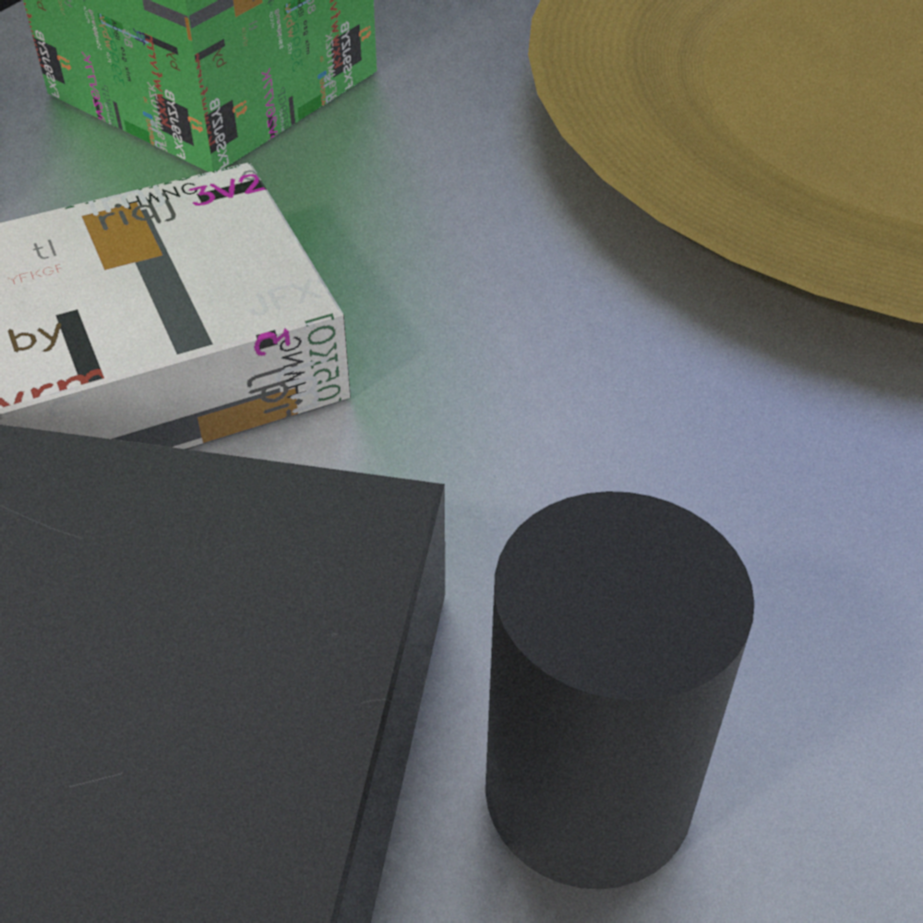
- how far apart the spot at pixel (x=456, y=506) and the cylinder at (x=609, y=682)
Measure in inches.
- 4.1 in
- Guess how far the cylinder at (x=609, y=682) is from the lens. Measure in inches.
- 6.6 in
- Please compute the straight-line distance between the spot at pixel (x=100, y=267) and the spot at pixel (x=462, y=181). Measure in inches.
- 4.6 in
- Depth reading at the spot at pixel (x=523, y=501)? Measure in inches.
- 10.7 in
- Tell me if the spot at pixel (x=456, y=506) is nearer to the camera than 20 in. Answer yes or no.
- yes
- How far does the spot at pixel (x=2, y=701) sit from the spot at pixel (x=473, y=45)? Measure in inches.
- 11.3 in
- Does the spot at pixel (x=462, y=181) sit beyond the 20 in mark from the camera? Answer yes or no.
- no
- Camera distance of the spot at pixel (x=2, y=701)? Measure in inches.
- 7.6 in
